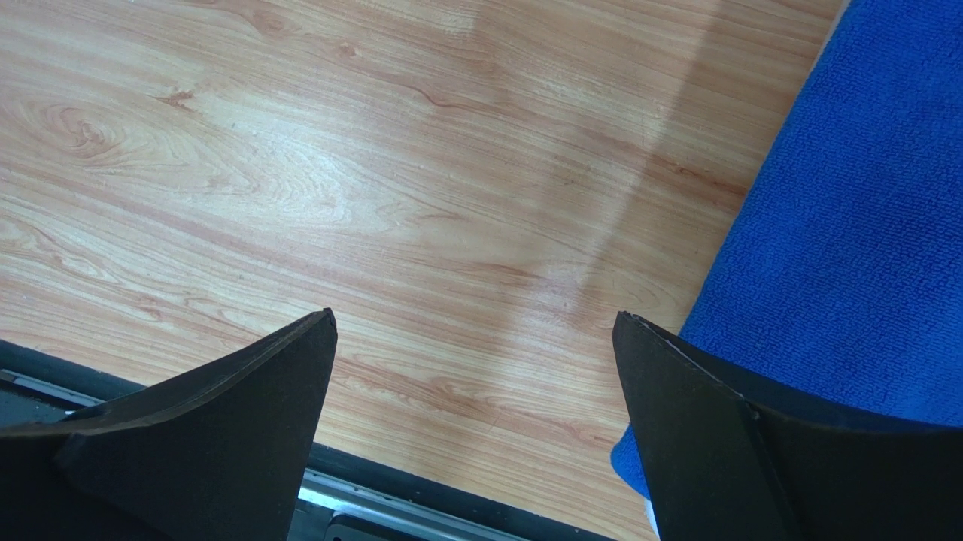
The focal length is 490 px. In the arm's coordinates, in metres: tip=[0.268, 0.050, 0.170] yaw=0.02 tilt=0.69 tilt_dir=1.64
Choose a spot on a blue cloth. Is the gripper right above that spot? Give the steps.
Blue cloth: at (827, 309)
Where the gripper would land: (489, 246)
Offset right in the image: about 0.120 m
Offset up in the image: about -0.001 m
Image right, in the arm's axes = (cos(yaw), sin(yaw)) = (cos(0.02), sin(0.02)) = (1.000, 0.020)
Image up, in the arm's axes = (-sin(yaw), cos(yaw)) = (-0.020, 1.000)
Move = offset right * image right + offset up * image up = 0.120 * (1.000, 0.020) + (-0.001) * (-0.020, 1.000) = (0.120, 0.001) m
New position = tip + move = (0.268, 0.050) + (0.120, 0.001) = (0.388, 0.051) m
Length of the move = sqrt(0.120^2 + 0.001^2) = 0.120 m
Lined up (within 0.02 m)? 0.120 >= 0.02, so no
